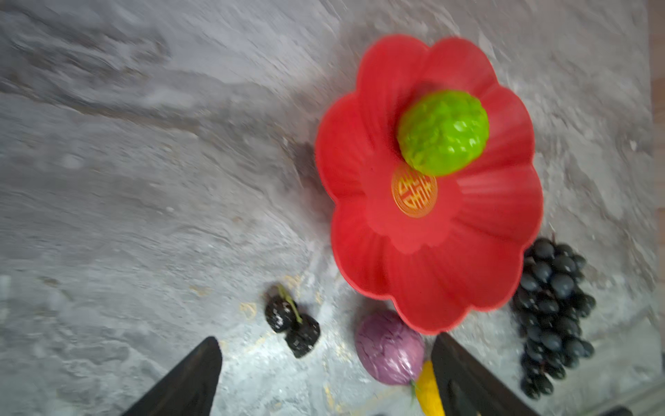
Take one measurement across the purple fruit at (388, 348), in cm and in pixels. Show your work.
Physical span: about 5.0 cm
Opposite edges: (367, 372), (408, 327)
Apparent span = sqrt((408 - 367)^2 + (372 - 327)^2) = 61 px
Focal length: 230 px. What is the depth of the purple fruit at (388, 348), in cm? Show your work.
Distance from the camera = focal length * physical span / apparent span = 230 * 5.0 / 61 = 18.9 cm
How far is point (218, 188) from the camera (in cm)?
20.2
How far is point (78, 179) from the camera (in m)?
0.17
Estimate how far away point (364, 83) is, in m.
0.20
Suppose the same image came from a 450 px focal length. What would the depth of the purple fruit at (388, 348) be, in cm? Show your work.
Distance from the camera = focal length * physical span / apparent span = 450 * 5.0 / 61 = 36.9 cm
